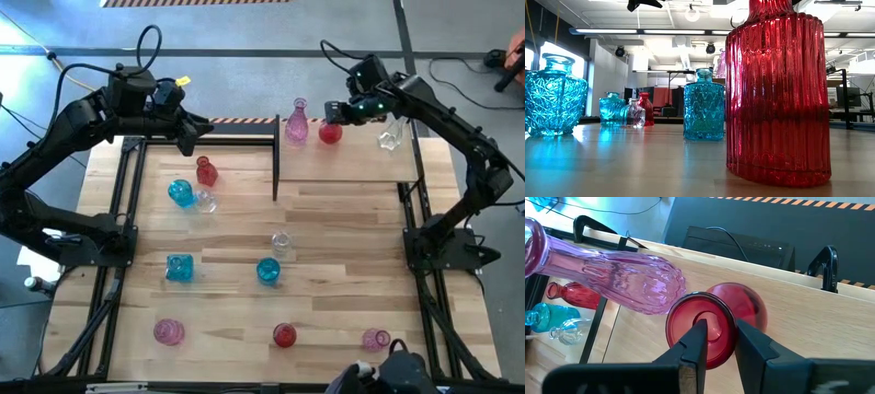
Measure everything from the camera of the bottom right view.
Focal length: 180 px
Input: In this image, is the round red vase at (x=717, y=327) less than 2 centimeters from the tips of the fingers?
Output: Yes
